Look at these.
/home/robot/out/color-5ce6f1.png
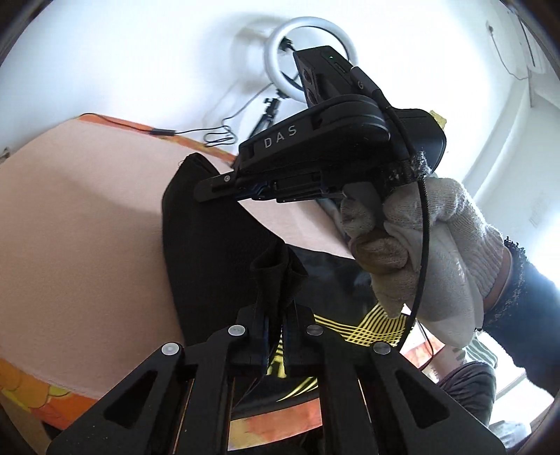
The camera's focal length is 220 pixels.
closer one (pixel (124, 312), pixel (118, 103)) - pixel (124, 312)
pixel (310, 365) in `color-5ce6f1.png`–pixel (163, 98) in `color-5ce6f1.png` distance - 63.8 centimetres
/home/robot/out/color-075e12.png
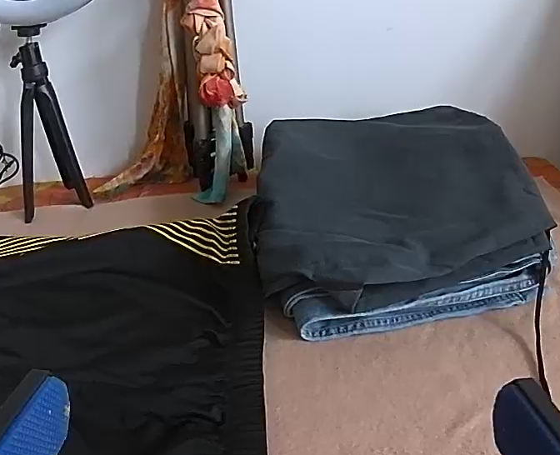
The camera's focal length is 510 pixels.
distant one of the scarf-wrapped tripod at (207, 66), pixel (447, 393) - the scarf-wrapped tripod at (207, 66)
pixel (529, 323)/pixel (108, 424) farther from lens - pixel (529, 323)
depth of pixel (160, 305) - 41.8 centimetres
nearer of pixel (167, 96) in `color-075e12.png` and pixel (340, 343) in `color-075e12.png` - pixel (340, 343) in `color-075e12.png`
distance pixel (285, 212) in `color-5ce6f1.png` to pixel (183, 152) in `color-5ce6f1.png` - 26.2 centimetres
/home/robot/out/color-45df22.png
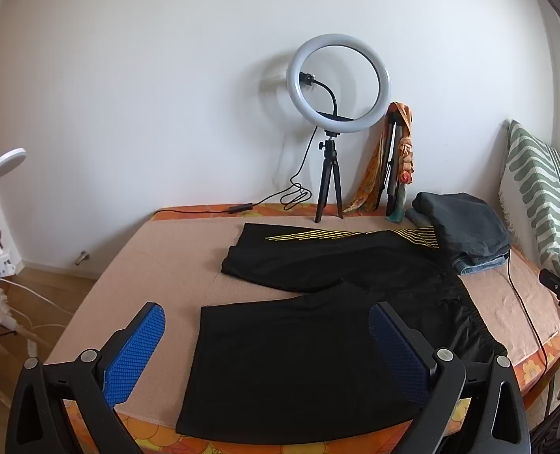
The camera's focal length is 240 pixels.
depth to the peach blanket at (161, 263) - 45.2 centimetres
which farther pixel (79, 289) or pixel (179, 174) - pixel (79, 289)
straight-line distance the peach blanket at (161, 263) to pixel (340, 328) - 36.2 centimetres
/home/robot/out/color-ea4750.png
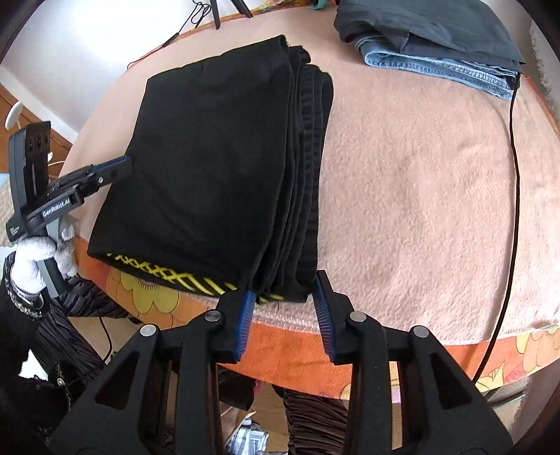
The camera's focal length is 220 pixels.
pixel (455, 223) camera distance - 11.2 centimetres
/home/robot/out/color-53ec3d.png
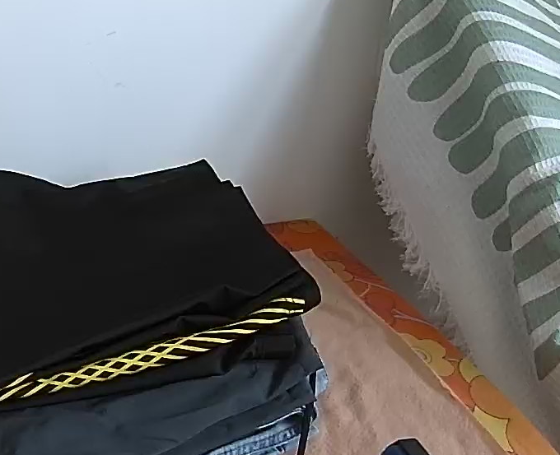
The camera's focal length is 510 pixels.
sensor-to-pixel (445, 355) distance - 45.8 centimetres
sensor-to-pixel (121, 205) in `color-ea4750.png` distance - 15.7 centimetres
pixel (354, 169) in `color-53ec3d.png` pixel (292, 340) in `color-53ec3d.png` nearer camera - pixel (292, 340) in `color-53ec3d.png`
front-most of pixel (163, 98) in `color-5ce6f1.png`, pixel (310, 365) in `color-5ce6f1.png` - pixel (310, 365) in `color-5ce6f1.png`
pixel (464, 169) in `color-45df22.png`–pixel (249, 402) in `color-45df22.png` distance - 89.7 centimetres
